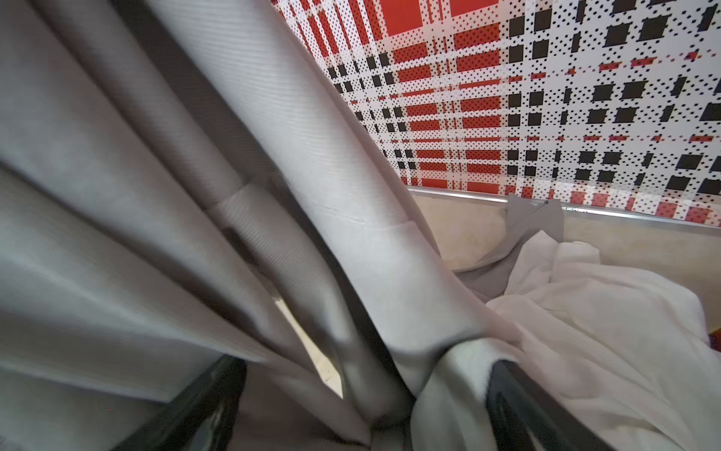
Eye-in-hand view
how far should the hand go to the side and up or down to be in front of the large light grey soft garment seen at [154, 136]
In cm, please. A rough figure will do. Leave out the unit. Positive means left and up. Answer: 6, 8
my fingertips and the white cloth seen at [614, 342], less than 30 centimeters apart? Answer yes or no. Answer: Yes
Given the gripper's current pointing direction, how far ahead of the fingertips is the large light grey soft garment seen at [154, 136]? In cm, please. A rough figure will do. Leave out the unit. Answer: 1
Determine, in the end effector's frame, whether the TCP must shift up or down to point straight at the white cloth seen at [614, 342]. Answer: down
